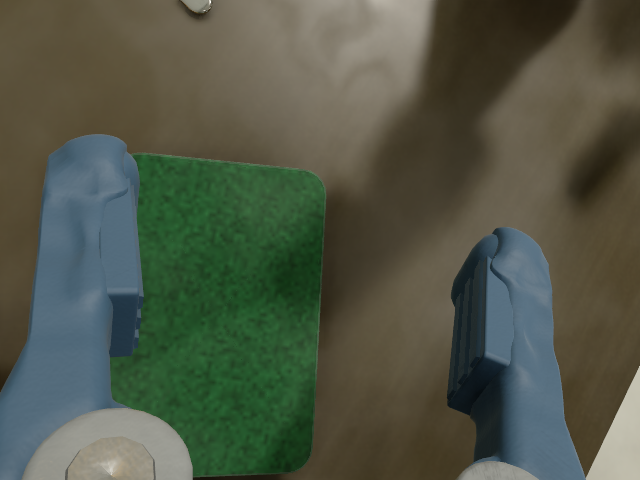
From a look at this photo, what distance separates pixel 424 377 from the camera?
0.216 m

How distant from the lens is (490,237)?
0.395 ft

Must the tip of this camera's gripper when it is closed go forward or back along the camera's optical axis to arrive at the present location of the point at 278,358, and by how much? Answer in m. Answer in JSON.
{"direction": "forward", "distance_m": 0.046}

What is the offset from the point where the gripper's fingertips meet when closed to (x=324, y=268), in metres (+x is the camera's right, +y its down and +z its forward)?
(0.004, 0.015, 0.085)

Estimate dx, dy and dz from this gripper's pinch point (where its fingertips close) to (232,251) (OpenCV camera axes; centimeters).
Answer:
(-2.4, 0.7, 4.4)

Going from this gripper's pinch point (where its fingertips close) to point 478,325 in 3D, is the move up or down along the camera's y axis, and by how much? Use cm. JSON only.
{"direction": "down", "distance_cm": 2.0}

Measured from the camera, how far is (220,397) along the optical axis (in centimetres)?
16.4

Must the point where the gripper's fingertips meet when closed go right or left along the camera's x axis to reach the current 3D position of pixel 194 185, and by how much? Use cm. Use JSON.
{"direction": "left", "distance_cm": 3.5}

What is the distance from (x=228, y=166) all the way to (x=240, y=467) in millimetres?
91

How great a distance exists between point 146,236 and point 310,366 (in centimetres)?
6.3

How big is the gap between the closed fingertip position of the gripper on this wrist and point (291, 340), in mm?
59

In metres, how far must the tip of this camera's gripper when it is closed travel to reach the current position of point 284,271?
0.051

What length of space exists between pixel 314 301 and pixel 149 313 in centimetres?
5.0

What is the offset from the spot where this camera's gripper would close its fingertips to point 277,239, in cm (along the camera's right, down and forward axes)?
(-1.1, 0.4, 4.8)

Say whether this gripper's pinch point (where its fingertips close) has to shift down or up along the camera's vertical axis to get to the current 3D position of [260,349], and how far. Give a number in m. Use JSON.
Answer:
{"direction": "down", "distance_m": 0.037}

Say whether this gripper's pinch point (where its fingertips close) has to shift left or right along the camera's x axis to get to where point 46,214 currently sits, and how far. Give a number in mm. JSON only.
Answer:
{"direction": "left", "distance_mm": 43}

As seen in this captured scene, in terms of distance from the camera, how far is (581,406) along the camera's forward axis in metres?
0.233

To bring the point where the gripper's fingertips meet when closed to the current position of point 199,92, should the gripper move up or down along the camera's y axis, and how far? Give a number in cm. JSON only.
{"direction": "up", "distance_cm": 4.9}

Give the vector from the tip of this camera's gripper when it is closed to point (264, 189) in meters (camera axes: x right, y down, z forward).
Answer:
(-0.015, -0.012, 0.048)

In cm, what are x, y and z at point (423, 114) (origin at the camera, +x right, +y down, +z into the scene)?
(4.1, -5.0, 22.1)
